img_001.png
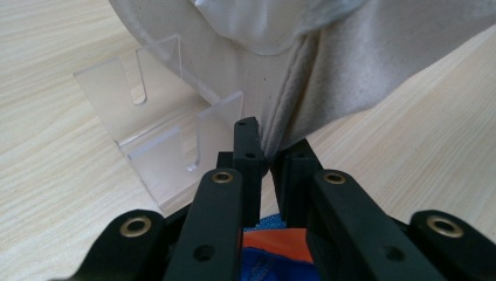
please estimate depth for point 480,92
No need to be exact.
Point 480,92 lies at roughly 25 cm from the camera.
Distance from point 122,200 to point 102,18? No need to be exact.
From point 102,18 to point 122,200 it is 23 cm.
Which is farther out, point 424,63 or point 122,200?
When point 424,63 and point 122,200 are compared by camera distance, the farther is point 122,200.
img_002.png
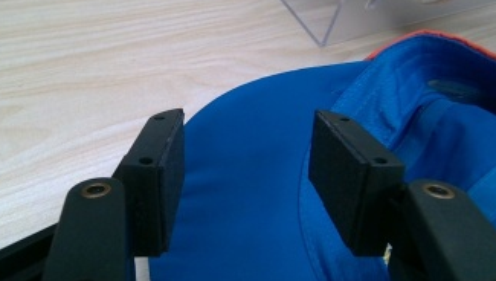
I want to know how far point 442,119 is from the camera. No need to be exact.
Point 442,119 has a depth from the camera of 17 cm.
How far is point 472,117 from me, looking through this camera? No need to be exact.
Relative to the camera, point 472,117 sits at a depth of 16 cm.
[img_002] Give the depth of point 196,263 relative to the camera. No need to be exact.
The distance between the camera and point 196,263 comes out to 14 cm.
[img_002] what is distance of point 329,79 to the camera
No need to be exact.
Along the camera's viewing axis, point 329,79 is 16 cm out.
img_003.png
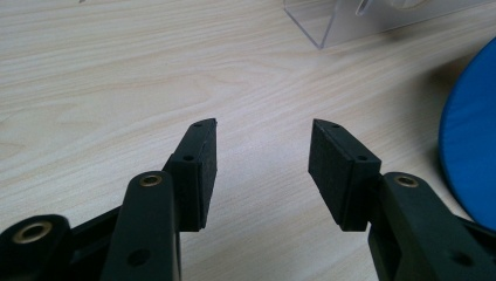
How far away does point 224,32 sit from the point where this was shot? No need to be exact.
The range from the camera to point 224,32 is 22 cm.
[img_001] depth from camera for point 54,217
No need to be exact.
Point 54,217 has a depth from the camera of 16 cm.
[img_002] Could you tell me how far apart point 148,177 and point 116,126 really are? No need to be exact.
From point 148,177 to point 116,126 it is 11 cm.
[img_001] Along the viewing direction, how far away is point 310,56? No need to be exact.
The camera is separated from point 310,56 by 7 cm.
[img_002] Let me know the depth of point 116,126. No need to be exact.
From the lens, point 116,126 is about 18 cm away.
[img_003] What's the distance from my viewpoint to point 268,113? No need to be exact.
Point 268,113 sits 18 cm from the camera.
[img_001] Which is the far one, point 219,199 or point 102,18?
Given point 219,199 and point 102,18, the farther one from the lens is point 102,18.
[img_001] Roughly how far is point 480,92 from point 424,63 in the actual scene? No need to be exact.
Straight-line distance, point 480,92 to point 424,63: 26 cm.
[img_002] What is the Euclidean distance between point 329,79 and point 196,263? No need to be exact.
A straight line from point 329,79 to point 196,263 would be 10 cm long.
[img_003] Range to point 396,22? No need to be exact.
Point 396,22 has a depth from the camera of 23 cm.
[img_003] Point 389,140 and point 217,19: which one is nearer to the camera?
In the comparison between point 389,140 and point 217,19, the closer to the camera is point 389,140.
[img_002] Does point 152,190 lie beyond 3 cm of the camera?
yes
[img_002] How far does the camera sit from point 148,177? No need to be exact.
The distance from the camera to point 148,177 is 8 cm.
